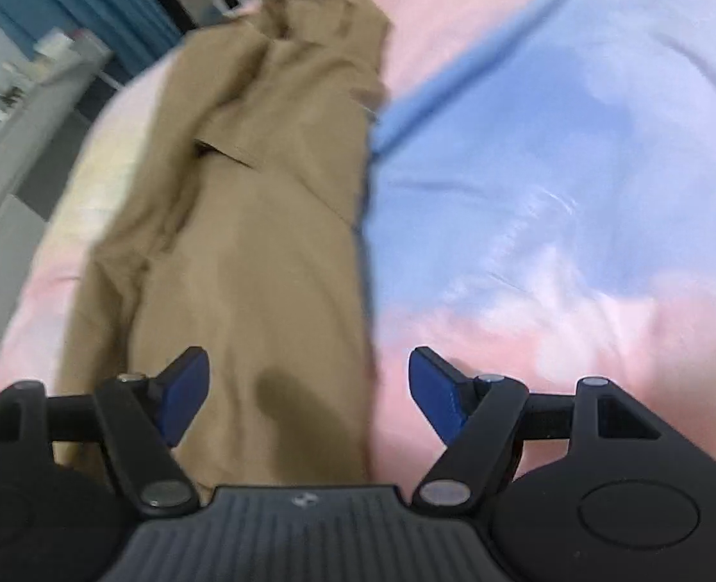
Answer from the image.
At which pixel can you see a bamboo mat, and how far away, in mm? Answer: Bamboo mat not visible.
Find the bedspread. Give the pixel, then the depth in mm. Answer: (587, 153), 206 mm
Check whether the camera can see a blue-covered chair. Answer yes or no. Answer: No.
